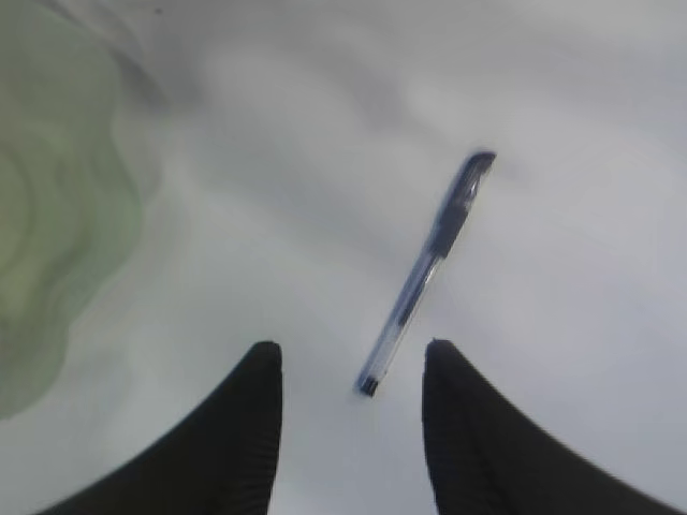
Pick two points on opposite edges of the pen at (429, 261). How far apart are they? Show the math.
Actual size ≈ 15.3 cm
Edges: (366, 394), (483, 151)
Size in pixels = √((483 - 366)² + (394 - 151)²) = 270 px
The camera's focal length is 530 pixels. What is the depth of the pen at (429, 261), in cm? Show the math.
Distance from the camera = focal length × actual size / size in pixels = 530 × 15.3 / 270 = 30.0 cm
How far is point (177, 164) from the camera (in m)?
0.286
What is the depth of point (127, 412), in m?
0.260
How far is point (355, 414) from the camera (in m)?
0.273
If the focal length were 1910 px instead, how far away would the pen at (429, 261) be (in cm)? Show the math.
Distance from the camera = focal length × actual size / size in pixels = 1910 × 15.3 / 270 = 108.2 cm
